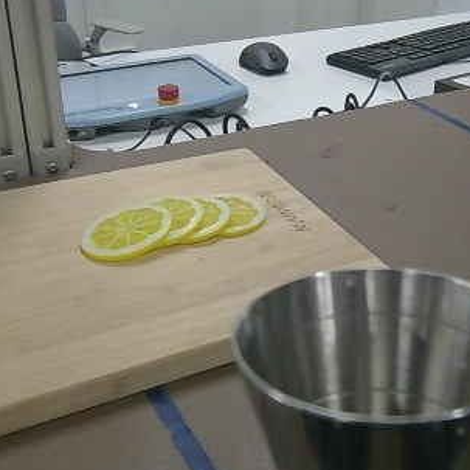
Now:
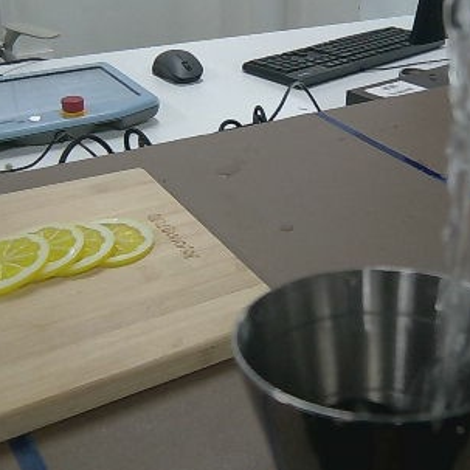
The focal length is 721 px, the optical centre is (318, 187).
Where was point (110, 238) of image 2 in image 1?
[226, 210]
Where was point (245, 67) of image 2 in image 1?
[329, 59]
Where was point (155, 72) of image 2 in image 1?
[242, 63]
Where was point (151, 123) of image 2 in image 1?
[241, 111]
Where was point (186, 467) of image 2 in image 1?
hidden
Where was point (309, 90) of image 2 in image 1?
[397, 80]
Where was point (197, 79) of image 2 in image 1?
[283, 71]
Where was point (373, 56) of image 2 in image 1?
[456, 49]
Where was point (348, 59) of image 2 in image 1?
[431, 52]
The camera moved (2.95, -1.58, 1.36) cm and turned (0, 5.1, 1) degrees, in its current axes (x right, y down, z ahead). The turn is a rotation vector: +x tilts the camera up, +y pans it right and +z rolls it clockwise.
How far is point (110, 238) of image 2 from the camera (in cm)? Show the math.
Match in image 1: (226, 210)
Lens distortion: small
With the camera's turn undone = (226, 210) rotated by (0, -5.1, -1) degrees = (160, 213)
Disparity in x = 160 − 110 = 50 px
Pixels from centre = 160 − 318 = -158 px
Depth = (focal length × move right − pixels from centre × move ahead) ÷ disparity = (721 × 2.95 − (-158) × 1.36) ÷ 50 = (2126.95 − (-214.88)) ÷ 50 = 2341.83 ÷ 50 = 46.8 cm
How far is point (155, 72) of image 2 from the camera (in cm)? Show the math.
Match in image 1: (242, 63)
Lens distortion: small
With the camera's turn undone = (242, 63) rotated by (0, -5.1, -1) degrees = (174, 63)
Disparity in x = 174 − 155 = 19 px
Pixels from centre = 174 − 318 = -144 px
Depth = (focal length × move right − pixels from centre × move ahead) ÷ disparity = (721 × 2.95 − (-144) × 1.36) ÷ 19 = (2126.95 − (-195.84)) ÷ 19 = 2322.79 ÷ 19 = 122.3 cm
